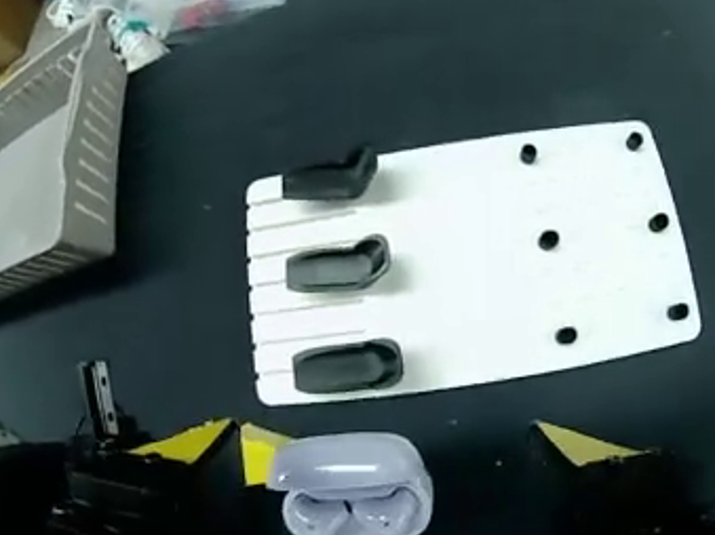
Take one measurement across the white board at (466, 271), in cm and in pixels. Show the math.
Actual size ≈ 15.8 cm
Endpoints: (447, 146), (483, 381)
Apparent size = √((483 - 447)² + (381 - 146)²) = 238 px
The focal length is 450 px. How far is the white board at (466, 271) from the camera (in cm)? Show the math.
Depth = focal length · actual size / apparent size = 450 · 15.8 / 238 = 29.9 cm
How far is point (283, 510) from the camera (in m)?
0.133
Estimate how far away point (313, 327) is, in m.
0.288
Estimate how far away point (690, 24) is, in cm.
29.4
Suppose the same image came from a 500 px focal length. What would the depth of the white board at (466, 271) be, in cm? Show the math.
Depth = focal length · actual size / apparent size = 500 · 15.8 / 238 = 33.2 cm
